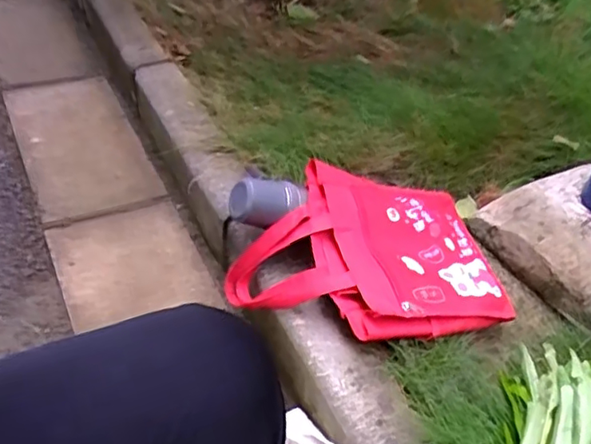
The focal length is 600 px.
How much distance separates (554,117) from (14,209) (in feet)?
3.526

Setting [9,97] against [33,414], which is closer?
[33,414]

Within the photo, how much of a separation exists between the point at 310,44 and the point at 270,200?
0.673 meters

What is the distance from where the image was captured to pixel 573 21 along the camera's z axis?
1.634m

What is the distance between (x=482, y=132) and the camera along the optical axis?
1.181m

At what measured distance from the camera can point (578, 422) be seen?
646 millimetres

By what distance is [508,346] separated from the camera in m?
0.901

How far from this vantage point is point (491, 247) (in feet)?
3.326

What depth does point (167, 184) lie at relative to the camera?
1.211 metres

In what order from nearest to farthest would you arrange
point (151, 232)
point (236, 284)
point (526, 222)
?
point (236, 284), point (526, 222), point (151, 232)

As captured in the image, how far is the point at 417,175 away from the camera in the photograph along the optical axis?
110.7 centimetres

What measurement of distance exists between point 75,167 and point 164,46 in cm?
33.3

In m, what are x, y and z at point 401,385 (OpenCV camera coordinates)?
(0.130, 0.201, 0.741)

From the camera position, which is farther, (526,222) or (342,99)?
(342,99)

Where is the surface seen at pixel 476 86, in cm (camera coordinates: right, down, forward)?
(39.5, -29.5, 131.1)

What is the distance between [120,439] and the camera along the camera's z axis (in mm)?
357

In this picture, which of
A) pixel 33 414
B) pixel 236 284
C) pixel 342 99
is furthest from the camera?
pixel 342 99

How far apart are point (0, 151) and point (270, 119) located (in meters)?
0.562

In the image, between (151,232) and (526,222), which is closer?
(526,222)

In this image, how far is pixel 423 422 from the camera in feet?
2.309

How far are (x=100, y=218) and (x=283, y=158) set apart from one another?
0.355 meters

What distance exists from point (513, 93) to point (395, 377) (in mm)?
773

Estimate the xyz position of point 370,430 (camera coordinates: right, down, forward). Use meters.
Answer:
(0.088, 0.244, 0.702)
